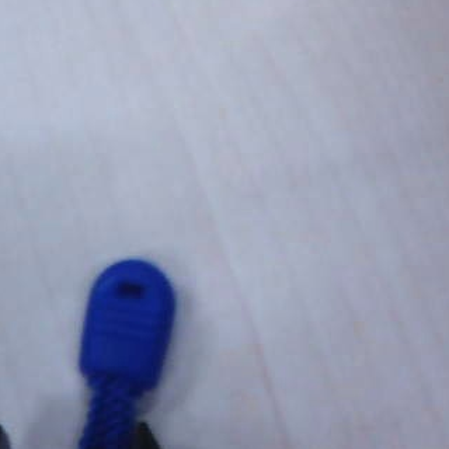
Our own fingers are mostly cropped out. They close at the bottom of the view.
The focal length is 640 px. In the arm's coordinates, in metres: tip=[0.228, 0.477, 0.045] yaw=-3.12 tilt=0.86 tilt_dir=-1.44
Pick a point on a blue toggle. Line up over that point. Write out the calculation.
Blue toggle: at (126, 320)
Going straight down, the gripper lands at: (84, 430)
Error right in the image: about 0.006 m
Error up in the image: about 0.017 m
Image right, in the arm's axes = (cos(yaw), sin(yaw)) = (cos(-3.12), sin(-3.12)) = (-1.000, -0.022)
Image up, in the arm's axes = (-sin(yaw), cos(yaw)) = (0.022, -1.000)
Move = error right * image right + error up * image up = 0.006 * (-1.000, -0.022) + 0.017 * (0.022, -1.000) = (-0.006, -0.017) m
New position = tip + move = (0.228, 0.477) + (-0.006, -0.017) = (0.222, 0.460) m
Distance to move = sqrt((-0.006)^2 + (-0.017)^2) = 0.018 m
Lined up before moving (within 0.02 m)? 0.018 < 0.02, so yes
